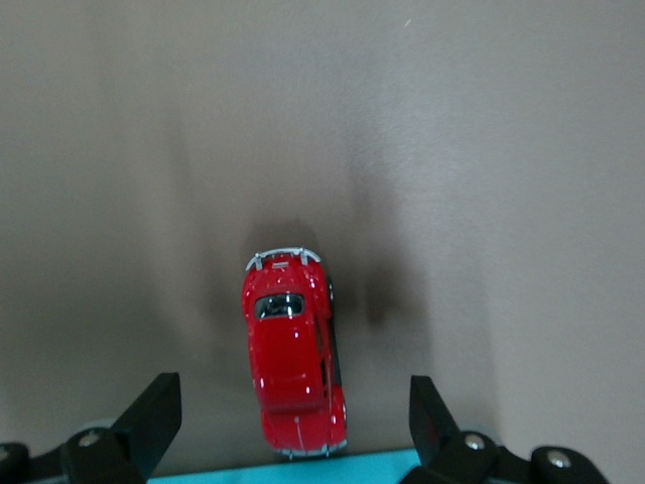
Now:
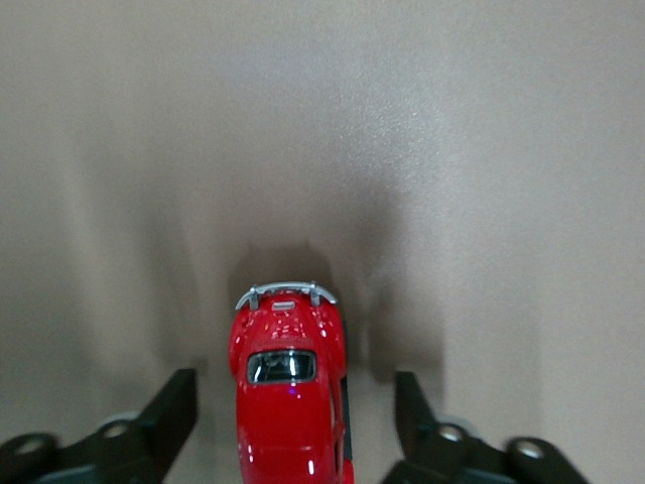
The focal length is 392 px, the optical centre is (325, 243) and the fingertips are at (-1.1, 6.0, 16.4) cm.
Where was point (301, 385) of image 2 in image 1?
[293, 316]
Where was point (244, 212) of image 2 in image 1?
[249, 196]
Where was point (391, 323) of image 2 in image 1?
[366, 279]
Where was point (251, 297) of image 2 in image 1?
[256, 261]
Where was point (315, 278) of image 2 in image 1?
[304, 244]
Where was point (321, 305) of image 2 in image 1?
[309, 263]
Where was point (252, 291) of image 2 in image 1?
[257, 256]
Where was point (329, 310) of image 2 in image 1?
[314, 267]
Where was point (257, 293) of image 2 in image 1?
[261, 257]
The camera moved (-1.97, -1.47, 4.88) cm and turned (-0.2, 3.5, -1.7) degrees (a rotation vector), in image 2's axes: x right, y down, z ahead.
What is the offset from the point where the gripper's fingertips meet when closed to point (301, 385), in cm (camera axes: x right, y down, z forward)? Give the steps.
Same point in image 1: (293, 316)
Lens distortion: small
With the camera's turn undone = (293, 316) rotated by (0.2, -3.5, 1.7) degrees = (267, 314)
Disparity in y = 314 − 385 = -71 px
Pixels from centre = 314 − 243 = 71 px
Depth = (focal length × move down − pixels from centre × move ahead) / disparity = (392 × (-1.47) − 71 × 4.88) / (-71) = (-576.24 − 346.48) / (-71) = -922.72 / (-71) = 13.0 cm
Right of the camera = (x − centre x) × depth / focal length = (301 − 325) × 13.0 / 392 = -0.8 cm
Down from the camera = (y − centre y) × depth / focal length = (385 − 243) × 13.0 / 392 = 4.7 cm
From the fingertips = (right, down, depth) − fingertips = (-0.8, 4.7, 13.0) − (-1.1, 6.0, 16.4) = (0.3, -1.3, -3.4) cm
Between the fingers? maybe
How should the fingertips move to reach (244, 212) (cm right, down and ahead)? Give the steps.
Same point in image 1: (249, 196)
Lens distortion: small
With the camera's turn undone = (249, 196) rotated by (0.2, -3.5, 1.7) degrees = (225, 191)
Disparity in y = 191 − 212 = -21 px
Pixels from centre = 191 − 243 = -52 px
Depth = (focal length × move down − pixels from centre × move ahead) / disparity = (392 × (-1.47) − (-52) × 4.88) / (-21) = (-576.24 − (-253.76)) / (-21) = -322.48 / (-21) = 15.4 cm
Right of the camera = (x − centre x) × depth / focal length = (244 − 325) × 15.4 / 392 = -3.2 cm
Down from the camera = (y − centre y) × depth / focal length = (212 − 243) × 15.4 / 392 = -1.2 cm
From the fingertips = (right, down, depth) − fingertips = (-3.2, -1.2, 15.4) − (-1.1, 6.0, 16.4) = (-2.1, -7.2, -1.0) cm
Between the fingers? no
